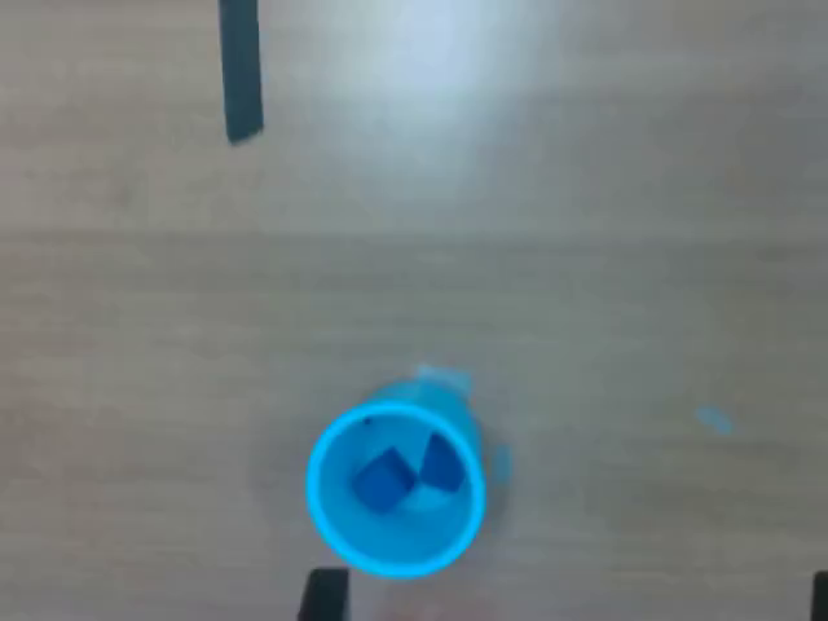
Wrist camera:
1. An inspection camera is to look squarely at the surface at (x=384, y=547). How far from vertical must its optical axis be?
89 degrees.
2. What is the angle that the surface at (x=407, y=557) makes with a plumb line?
2 degrees.
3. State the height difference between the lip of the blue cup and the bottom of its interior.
7 centimeters.
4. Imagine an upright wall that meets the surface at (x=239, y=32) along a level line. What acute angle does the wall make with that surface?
90 degrees.
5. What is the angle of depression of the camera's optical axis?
75 degrees.
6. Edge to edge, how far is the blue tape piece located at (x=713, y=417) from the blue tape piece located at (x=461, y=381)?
13 centimeters.
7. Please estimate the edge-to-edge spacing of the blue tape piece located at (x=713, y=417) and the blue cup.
12 centimeters.
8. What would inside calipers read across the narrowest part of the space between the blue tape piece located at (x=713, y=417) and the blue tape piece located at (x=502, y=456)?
11 centimeters.
